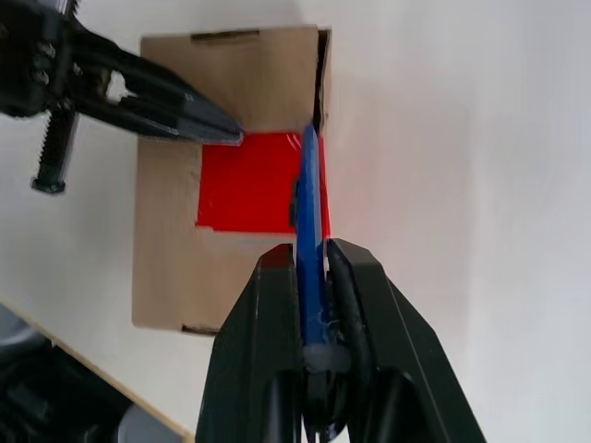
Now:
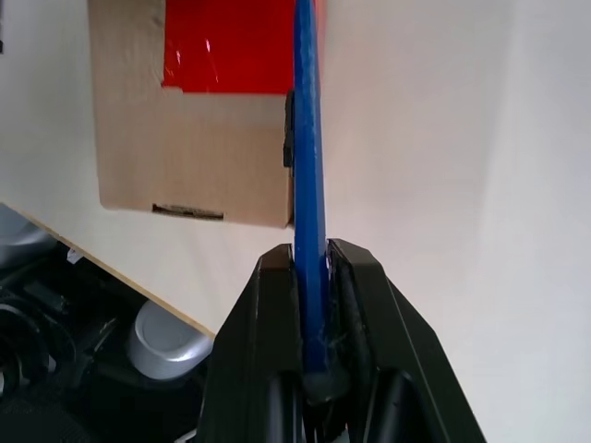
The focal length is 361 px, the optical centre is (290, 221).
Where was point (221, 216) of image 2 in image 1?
hidden
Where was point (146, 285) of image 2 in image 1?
[144, 396]
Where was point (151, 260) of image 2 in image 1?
[153, 370]
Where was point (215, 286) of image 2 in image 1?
hidden
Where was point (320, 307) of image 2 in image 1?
on the gripper
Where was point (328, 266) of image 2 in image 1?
on the gripper
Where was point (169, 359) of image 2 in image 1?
out of view
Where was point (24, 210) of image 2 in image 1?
[29, 314]
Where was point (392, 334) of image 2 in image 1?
on the gripper
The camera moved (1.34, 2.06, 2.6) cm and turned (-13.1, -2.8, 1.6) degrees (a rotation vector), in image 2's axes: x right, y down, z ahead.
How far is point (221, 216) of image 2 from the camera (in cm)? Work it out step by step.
Match in image 1: hidden, so can't triangulate
Depth ≈ 14.5 cm
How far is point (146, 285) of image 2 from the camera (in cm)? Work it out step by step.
Match in image 1: (144, 396)
Lens distortion: small
With the camera's turn undone = (144, 396) rotated by (13.1, 2.8, -1.6) degrees = (178, 304)
Shift in x = 178 − 146 = 32 px
Pixels from centre = 178 − 290 = -112 px
Depth = (focal length × move right − pixels from centre × move ahead) / shift = (361 × 1.34 − (-112) × 2.6) / 32 = (483.74 − (-291.2)) / 32 = 774.94 / 32 = 24.2 cm
